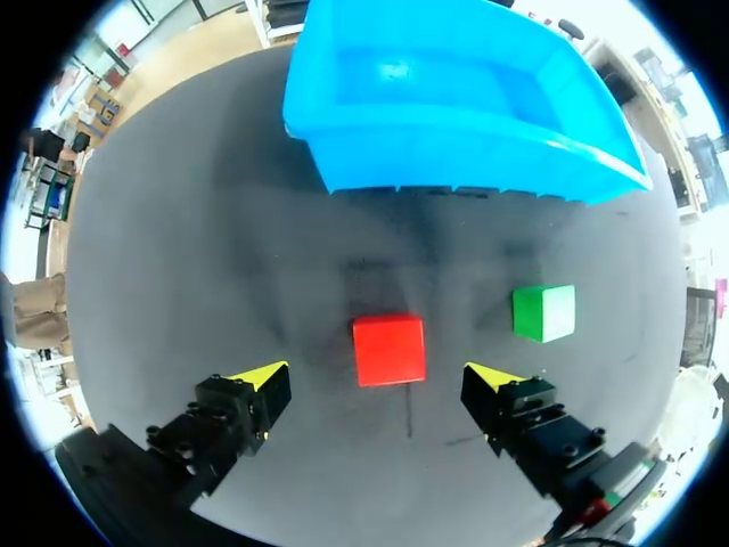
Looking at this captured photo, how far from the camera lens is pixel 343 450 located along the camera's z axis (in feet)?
0.390

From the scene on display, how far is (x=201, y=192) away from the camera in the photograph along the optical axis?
0.124m

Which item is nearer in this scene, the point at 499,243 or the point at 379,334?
the point at 379,334

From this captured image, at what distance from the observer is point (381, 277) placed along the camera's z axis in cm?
12.6

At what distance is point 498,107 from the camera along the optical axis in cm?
13.3

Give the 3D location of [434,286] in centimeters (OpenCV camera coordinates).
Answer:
(3.2, 0.4, 12.7)

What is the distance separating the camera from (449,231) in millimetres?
129

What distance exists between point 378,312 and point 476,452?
126 millimetres

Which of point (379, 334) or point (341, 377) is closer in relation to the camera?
point (379, 334)

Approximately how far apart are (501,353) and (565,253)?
89 millimetres

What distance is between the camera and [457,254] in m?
0.129

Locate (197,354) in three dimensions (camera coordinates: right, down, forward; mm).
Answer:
(-114, 49, 117)

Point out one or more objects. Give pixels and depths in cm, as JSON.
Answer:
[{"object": "dark table", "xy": [172, 262], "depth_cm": 11.9}, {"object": "green cube", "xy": [543, 313], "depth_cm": 10.2}, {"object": "red cube", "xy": [387, 350], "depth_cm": 9.9}, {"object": "blue plastic box", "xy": [456, 160], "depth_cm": 9.2}]

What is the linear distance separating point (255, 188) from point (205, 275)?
0.202 ft

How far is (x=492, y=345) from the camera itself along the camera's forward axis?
0.420 ft

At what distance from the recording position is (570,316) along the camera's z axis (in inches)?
4.04
